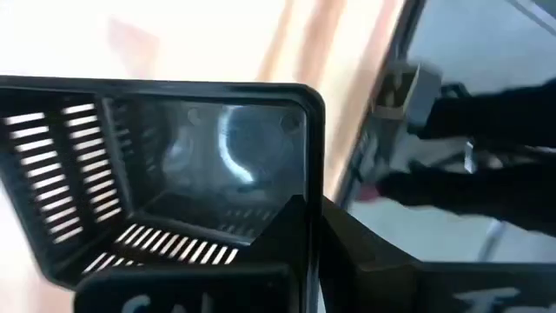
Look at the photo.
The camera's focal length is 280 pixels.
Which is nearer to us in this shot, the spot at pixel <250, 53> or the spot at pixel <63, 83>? spot at pixel <63, 83>
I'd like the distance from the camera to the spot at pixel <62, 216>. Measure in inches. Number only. 6.5
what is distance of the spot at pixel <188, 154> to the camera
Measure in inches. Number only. 7.1
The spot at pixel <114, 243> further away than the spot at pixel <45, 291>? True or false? false
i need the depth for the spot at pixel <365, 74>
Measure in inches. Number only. 10.1
